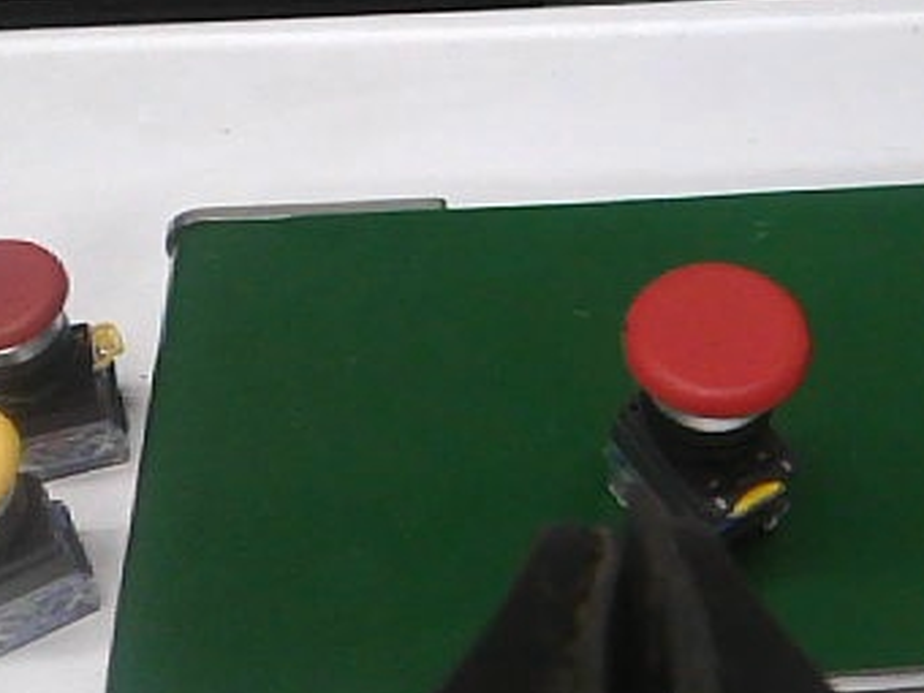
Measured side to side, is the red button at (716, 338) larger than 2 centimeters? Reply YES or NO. YES
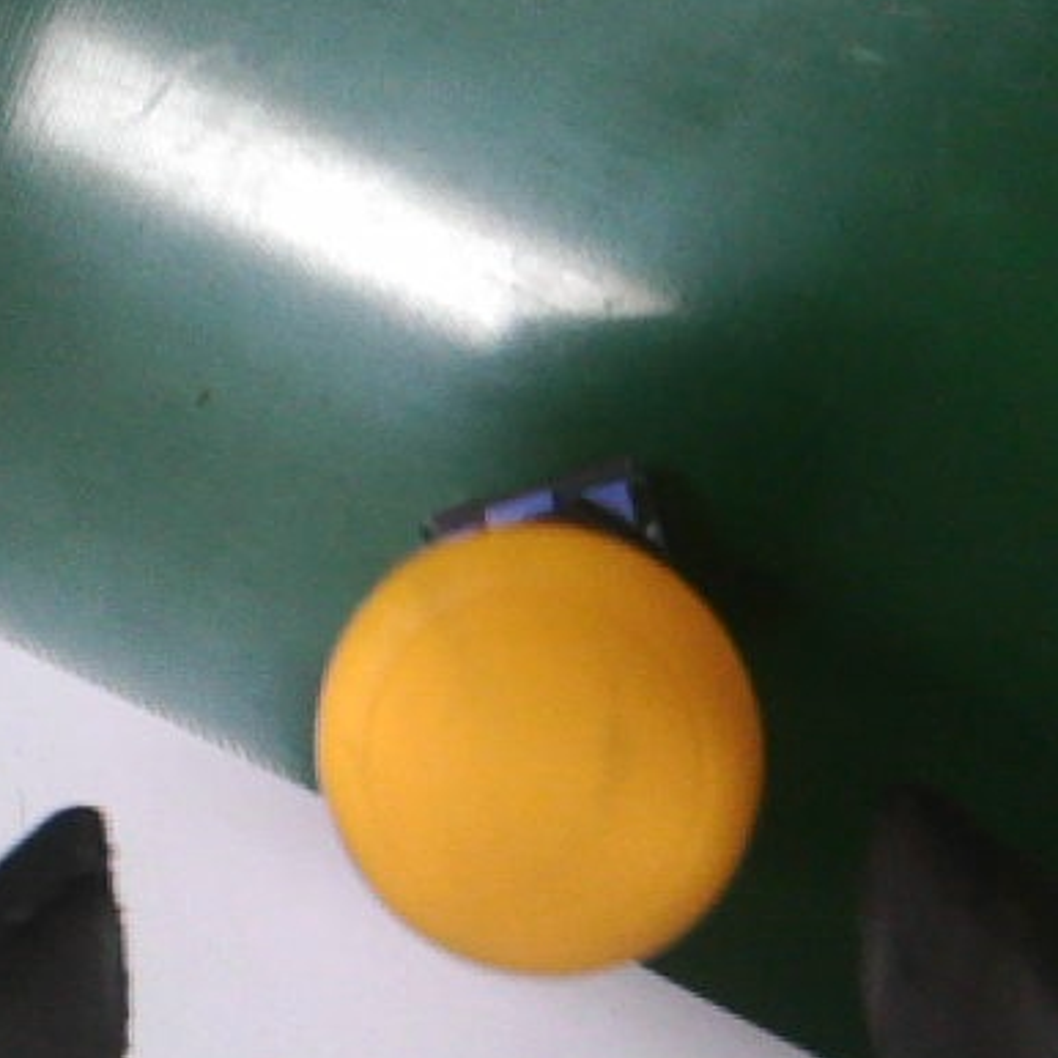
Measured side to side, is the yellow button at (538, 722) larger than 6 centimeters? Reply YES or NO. NO
